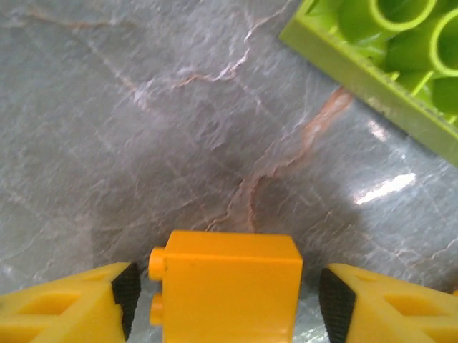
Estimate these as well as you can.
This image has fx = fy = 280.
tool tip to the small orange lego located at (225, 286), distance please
roughly 0.6 inches
